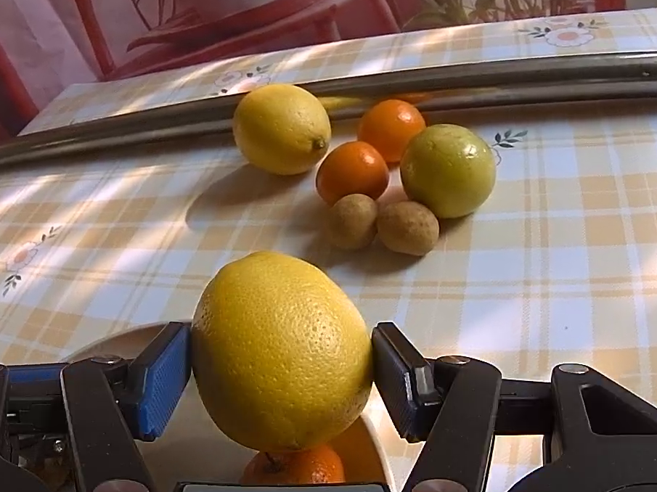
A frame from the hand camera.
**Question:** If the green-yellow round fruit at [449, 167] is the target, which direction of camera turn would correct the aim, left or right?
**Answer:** right

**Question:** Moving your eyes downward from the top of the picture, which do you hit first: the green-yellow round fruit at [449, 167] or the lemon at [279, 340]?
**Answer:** the green-yellow round fruit

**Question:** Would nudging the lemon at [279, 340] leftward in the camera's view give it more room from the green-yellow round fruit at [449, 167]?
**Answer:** yes

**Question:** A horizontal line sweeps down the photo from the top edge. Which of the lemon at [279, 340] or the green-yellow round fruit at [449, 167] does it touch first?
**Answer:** the green-yellow round fruit

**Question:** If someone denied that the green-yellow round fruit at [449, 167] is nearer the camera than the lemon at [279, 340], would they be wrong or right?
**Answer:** right

